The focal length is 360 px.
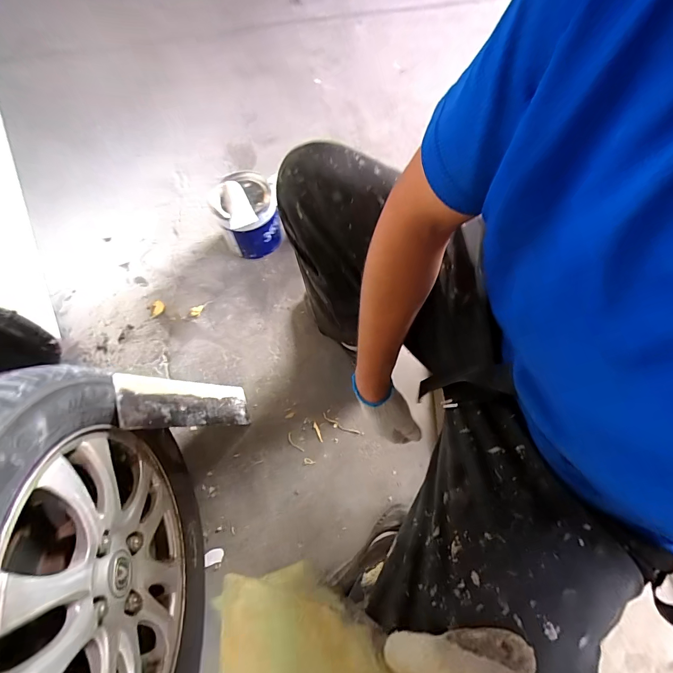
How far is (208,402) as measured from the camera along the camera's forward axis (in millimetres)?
705

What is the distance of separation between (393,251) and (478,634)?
30.8 cm

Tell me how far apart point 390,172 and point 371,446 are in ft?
1.806

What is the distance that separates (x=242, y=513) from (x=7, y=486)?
457mm

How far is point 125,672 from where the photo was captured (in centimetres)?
43.7

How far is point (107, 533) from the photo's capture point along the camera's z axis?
45.8 centimetres

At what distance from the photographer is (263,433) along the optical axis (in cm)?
78.2

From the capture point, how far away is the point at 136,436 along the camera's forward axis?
0.588m

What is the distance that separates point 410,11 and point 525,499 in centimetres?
215.4

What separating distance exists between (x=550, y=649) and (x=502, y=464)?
0.459 feet

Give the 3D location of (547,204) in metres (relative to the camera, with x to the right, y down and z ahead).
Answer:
(0.131, -0.082, 0.222)

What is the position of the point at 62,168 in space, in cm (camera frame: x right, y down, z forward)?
(-83.9, -51.5, 108.9)

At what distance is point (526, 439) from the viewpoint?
366mm

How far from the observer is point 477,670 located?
20.7 cm

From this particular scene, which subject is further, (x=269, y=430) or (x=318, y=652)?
(x=269, y=430)

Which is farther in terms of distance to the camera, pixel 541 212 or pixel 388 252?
pixel 388 252

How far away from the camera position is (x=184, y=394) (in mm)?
661

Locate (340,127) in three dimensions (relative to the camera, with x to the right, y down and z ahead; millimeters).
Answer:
(13, -673, 1144)

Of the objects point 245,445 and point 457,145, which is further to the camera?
point 245,445

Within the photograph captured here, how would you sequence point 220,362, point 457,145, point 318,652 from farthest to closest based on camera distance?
1. point 220,362
2. point 457,145
3. point 318,652

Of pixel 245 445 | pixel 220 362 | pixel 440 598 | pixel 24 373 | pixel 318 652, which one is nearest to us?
pixel 318 652

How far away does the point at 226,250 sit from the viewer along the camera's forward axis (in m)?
0.991

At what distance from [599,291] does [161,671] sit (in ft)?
2.322
